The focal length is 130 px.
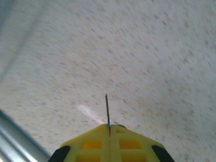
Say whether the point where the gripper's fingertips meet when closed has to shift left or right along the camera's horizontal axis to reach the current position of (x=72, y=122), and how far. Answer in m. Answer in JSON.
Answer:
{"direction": "left", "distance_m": 0.053}

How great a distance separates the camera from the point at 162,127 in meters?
0.14

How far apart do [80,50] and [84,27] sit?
32 mm

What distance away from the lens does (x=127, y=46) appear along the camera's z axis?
159mm

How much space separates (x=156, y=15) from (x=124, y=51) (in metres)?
0.05

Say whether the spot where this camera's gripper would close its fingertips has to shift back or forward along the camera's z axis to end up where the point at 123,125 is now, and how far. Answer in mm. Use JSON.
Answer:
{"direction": "forward", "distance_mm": 65}

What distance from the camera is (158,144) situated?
2.56 inches

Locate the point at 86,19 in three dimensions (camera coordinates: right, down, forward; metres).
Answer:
(-0.032, -0.088, 0.184)

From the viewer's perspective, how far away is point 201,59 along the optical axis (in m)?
0.13

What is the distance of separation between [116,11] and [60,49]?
0.10 metres

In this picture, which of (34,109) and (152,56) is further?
(34,109)

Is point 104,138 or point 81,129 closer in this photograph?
point 104,138

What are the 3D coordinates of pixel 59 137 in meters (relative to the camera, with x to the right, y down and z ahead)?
(-0.073, 0.083, 0.197)

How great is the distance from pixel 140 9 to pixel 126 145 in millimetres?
148

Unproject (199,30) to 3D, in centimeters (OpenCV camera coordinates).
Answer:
(9.0, -5.1, 13.0)

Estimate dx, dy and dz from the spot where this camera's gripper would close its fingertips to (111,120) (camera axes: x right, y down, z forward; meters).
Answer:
(0.002, 0.013, 0.071)

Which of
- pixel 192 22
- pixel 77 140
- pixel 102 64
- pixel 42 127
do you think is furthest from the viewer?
pixel 42 127

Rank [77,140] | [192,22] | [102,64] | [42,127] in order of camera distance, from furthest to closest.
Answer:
1. [42,127]
2. [102,64]
3. [192,22]
4. [77,140]

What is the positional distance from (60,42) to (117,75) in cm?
10.7

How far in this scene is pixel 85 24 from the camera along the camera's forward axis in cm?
18.4

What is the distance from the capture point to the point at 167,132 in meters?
0.14

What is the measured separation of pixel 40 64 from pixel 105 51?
0.12 m

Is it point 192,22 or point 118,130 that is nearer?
point 118,130

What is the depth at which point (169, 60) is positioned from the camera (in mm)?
140

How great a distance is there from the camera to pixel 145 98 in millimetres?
149

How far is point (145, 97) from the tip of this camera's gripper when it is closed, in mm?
71

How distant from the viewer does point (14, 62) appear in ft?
0.81
